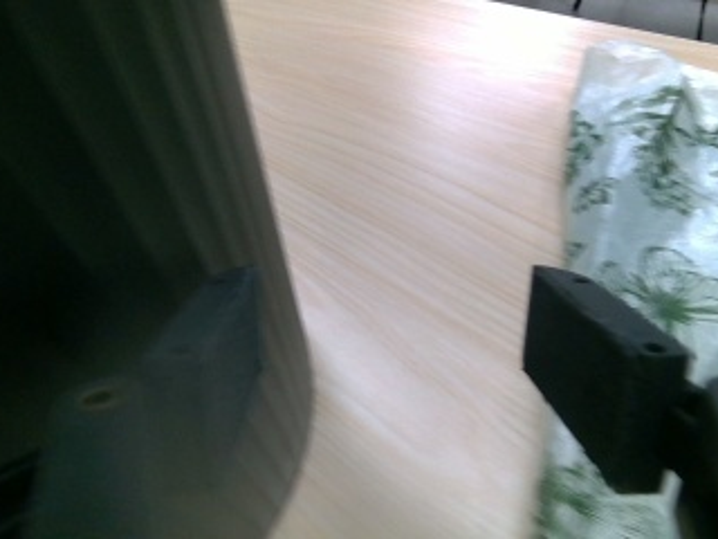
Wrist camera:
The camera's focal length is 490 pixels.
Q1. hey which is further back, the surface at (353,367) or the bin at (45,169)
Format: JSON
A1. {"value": "surface at (353,367)"}

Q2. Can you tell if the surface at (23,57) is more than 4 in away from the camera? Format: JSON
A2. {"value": false}

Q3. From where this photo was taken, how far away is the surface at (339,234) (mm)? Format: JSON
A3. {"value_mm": 273}

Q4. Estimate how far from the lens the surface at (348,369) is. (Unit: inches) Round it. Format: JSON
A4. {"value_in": 9}

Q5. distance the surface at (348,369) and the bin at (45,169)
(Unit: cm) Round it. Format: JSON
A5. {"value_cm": 16}

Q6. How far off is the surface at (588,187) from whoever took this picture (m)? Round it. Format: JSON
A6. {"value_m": 0.24}

